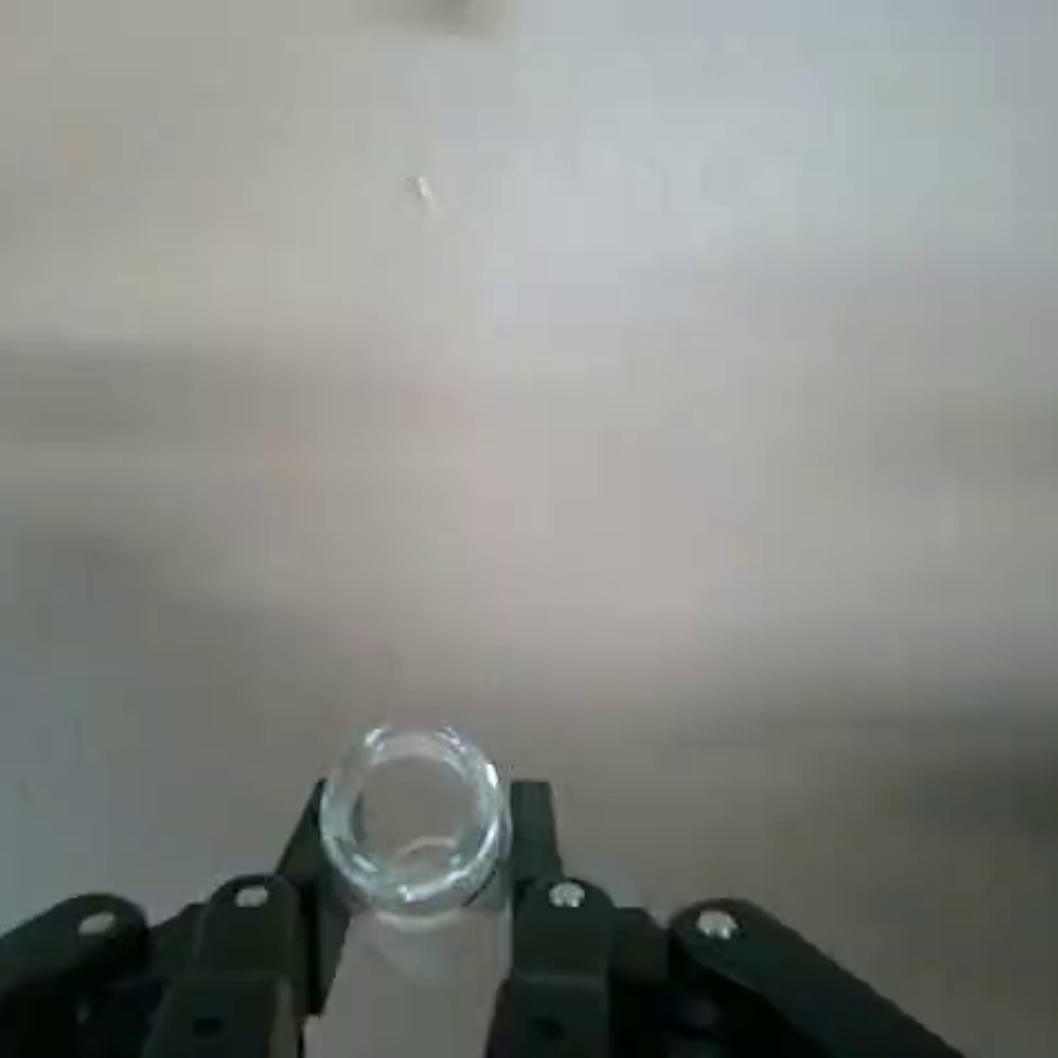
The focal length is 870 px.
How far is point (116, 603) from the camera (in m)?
0.297
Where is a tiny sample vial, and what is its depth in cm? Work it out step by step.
Pixel: (416, 827)
Opposite edges: (415, 730), (415, 925)
Apparent size = 925 - 730 = 195 px
True size ≈ 2.9 cm
Distance from the camera = focal length × true size / apparent size = 870 × 2.9 / 195 = 12.9 cm
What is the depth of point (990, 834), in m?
0.297
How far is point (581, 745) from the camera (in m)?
0.295
